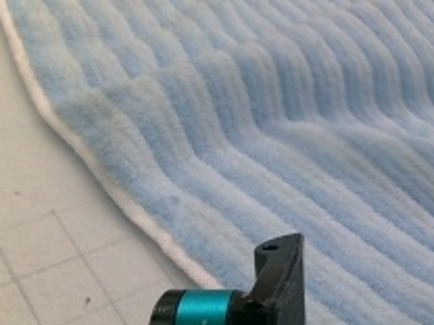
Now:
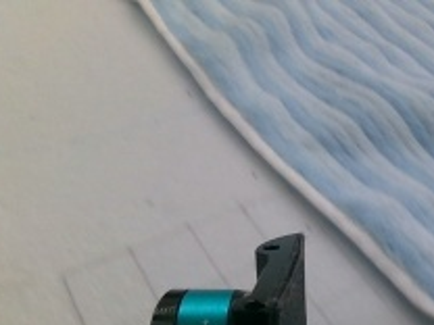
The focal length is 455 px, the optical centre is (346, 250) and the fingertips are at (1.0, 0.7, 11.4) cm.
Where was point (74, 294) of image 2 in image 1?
out of view
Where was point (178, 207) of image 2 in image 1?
[45, 196]
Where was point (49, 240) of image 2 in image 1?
out of view
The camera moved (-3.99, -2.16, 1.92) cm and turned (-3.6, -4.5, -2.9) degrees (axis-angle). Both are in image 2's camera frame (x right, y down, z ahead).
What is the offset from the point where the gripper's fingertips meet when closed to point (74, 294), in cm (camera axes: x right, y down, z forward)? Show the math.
Same point in image 1: out of view, so can't triangulate
Depth by eye ≈ 13.0 cm
Right of the camera = (x - centre x) × depth / focal length = (74 - 346) × 13.0 / 455 = -7.8 cm
Down from the camera = (y - centre y) × depth / focal length = (294 - 250) × 13.0 / 455 = 1.3 cm
From the fingertips = (right, down, depth) - fingertips = (-7.8, 1.3, 13.0) - (1.0, 0.7, 11.4) = (-8.8, 0.6, 1.6) cm
Would the fingertips close on that exact spot? no
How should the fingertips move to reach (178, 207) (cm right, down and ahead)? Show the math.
Same point in image 1: (45, 196)
Lens distortion: small
With the camera's turn undone = (45, 196) rotated by (3.6, 4.5, 2.9) degrees = (95, 156)
Shift in x = 95 - 178 = -83 px
Pixels from centre = 95 - 346 = -251 px
Depth = (focal length × move right - pixels from centre × move ahead) / shift = (455 × (-3.99) - (-251) × 1.92) / (-83) = (-1815.45 - (-481.92)) / (-83) = -1333.53 / (-83) = 16.1 cm
Right of the camera = (x - centre x) × depth / focal length = (178 - 346) × 16.1 / 455 = -5.9 cm
Down from the camera = (y - centre y) × depth / focal length = (207 - 250) × 16.1 / 455 = -1.5 cm
From the fingertips = (right, down, depth) - fingertips = (-5.9, -1.5, 16.1) - (1.0, 0.7, 11.4) = (-6.9, -2.2, 4.7) cm
Would the fingertips close on that exact spot? no
